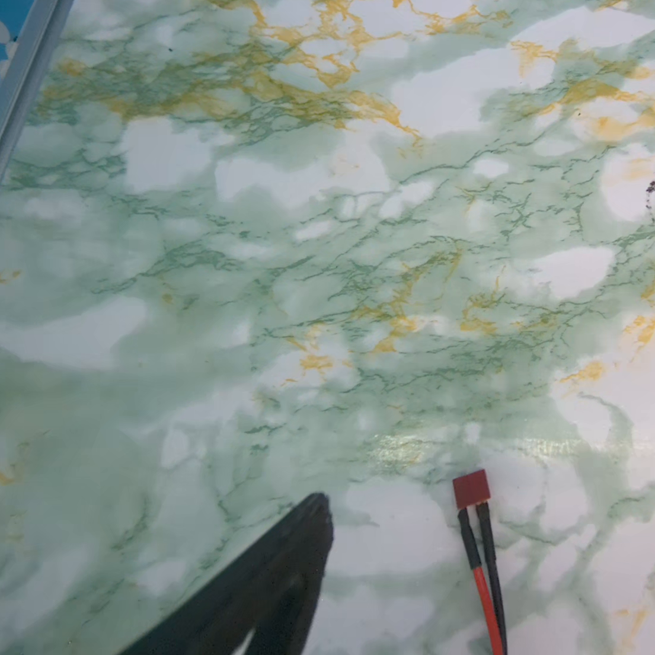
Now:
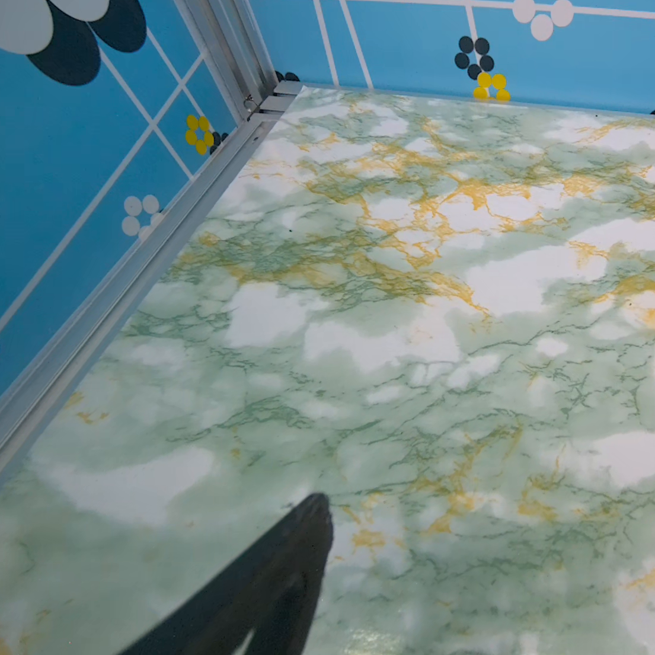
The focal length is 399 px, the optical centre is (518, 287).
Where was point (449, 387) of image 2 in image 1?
[381, 218]
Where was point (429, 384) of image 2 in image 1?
[360, 217]
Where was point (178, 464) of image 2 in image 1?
[111, 314]
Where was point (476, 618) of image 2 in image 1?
[425, 415]
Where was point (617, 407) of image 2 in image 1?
[559, 225]
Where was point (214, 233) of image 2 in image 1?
[76, 59]
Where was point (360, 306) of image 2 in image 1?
[272, 137]
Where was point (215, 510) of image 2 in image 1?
[161, 351]
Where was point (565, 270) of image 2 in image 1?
[506, 77]
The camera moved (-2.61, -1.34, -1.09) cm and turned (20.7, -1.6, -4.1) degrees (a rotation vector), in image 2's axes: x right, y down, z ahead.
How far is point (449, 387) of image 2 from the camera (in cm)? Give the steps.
Match in image 1: (381, 218)
Lens distortion: small
Without the rotation = (381, 218) rotated by (-20.7, 1.6, 4.1) degrees = (394, 354)
Disparity in x = 394 − 449 = -55 px
Pixels from centre = 394 − 518 = -124 px
Depth = (focal length × move right − pixels from centre × move ahead) ÷ disparity = (399 × (-2.61) − (-124) × (-1.09)) ÷ (-55) = (-1041.39 − 135.16) ÷ (-55) = -1176.55 ÷ (-55) = 21.4 cm
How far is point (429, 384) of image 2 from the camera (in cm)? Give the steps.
Match in image 1: (360, 217)
Lens distortion: small
Without the rotation = (360, 217) rotated by (-20.7, 1.6, 4.1) degrees = (373, 352)
Disparity in x = 373 − 429 = -56 px
Pixels from centre = 373 − 518 = -145 px
Depth = (focal length × move right − pixels from centre × move ahead) ÷ disparity = (399 × (-2.61) − (-145) × (-1.09)) ÷ (-56) = (-1041.39 − 158.05) ÷ (-56) = -1199.44 ÷ (-56) = 21.4 cm
